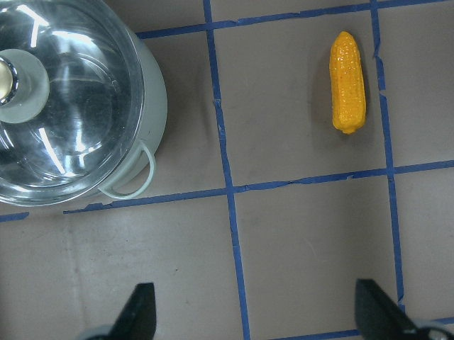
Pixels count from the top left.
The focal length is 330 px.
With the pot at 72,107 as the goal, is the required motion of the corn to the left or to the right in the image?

Left.

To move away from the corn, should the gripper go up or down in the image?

Down.

